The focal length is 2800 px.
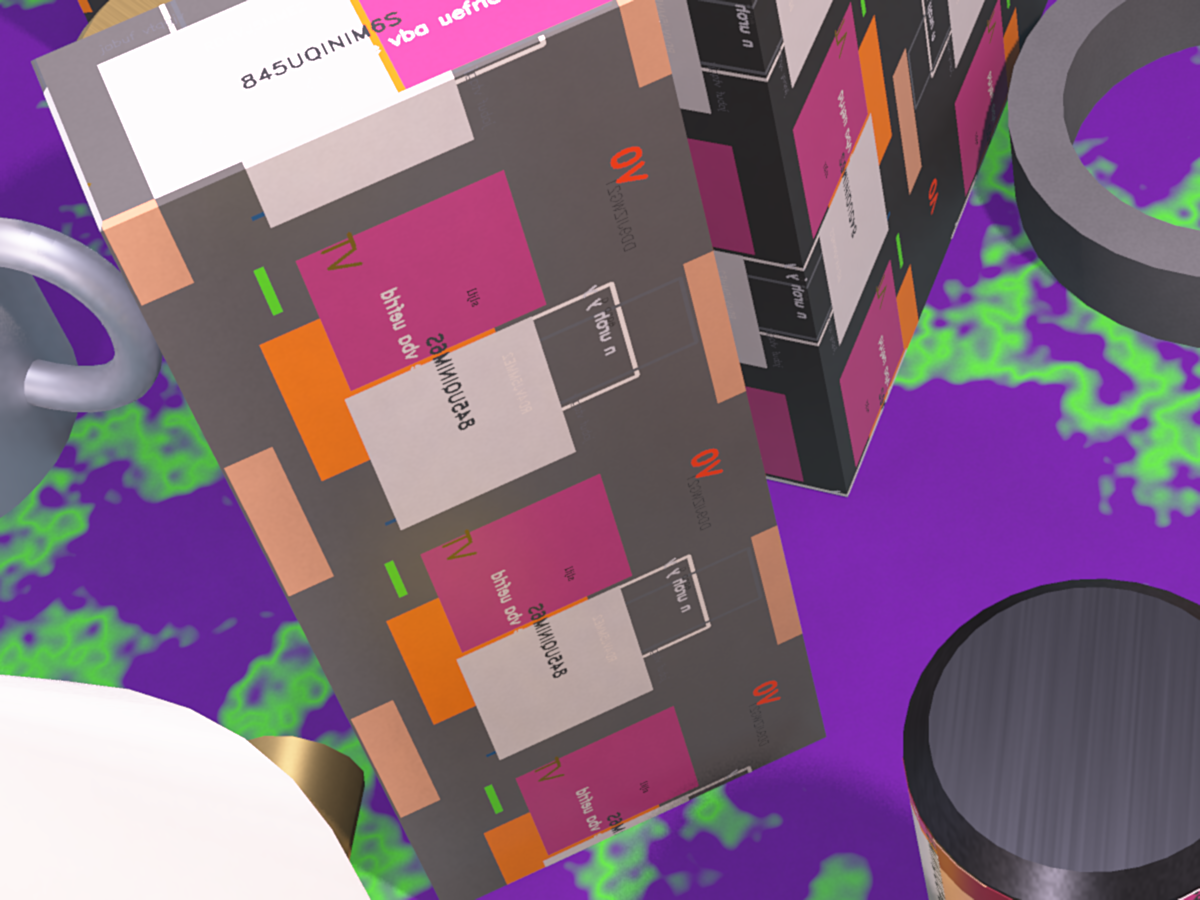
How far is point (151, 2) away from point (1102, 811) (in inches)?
9.74

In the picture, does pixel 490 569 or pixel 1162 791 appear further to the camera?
pixel 490 569

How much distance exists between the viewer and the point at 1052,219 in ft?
1.915

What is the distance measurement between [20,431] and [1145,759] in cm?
30.4

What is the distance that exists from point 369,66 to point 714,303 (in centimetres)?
7.9

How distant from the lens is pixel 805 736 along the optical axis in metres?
0.542

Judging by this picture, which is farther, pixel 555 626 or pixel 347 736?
pixel 347 736

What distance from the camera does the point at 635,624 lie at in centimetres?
49.1

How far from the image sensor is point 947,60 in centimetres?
57.7

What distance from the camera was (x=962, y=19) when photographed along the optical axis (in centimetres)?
58.2

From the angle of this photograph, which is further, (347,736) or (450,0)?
(347,736)

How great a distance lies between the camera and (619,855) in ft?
1.770

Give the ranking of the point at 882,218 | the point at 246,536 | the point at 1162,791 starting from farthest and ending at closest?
the point at 246,536, the point at 882,218, the point at 1162,791

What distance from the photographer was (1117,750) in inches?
15.09

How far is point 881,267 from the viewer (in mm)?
564

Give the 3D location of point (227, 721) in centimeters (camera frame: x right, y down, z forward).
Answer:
(-7.6, 5.6, 57.3)

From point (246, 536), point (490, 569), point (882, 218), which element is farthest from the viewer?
point (246, 536)

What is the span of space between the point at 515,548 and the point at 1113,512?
0.514 ft

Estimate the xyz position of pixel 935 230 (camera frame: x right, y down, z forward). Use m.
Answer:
(0.072, -0.047, 0.597)

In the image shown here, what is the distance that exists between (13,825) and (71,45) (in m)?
0.178

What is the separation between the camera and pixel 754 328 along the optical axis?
53.9cm

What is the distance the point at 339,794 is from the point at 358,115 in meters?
0.195

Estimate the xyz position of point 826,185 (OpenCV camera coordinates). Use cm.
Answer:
(4.2, -4.9, 51.9)
